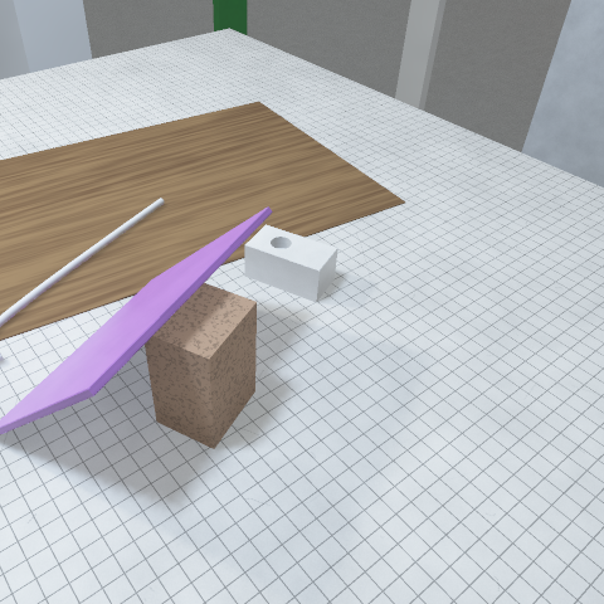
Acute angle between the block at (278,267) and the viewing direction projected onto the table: 66 degrees
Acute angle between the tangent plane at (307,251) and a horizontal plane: 0 degrees
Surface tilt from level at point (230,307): 0 degrees
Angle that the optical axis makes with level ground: 41 degrees
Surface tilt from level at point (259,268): 90 degrees
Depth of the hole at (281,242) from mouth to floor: 1.1 centimeters
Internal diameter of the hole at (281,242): 1.7 centimeters
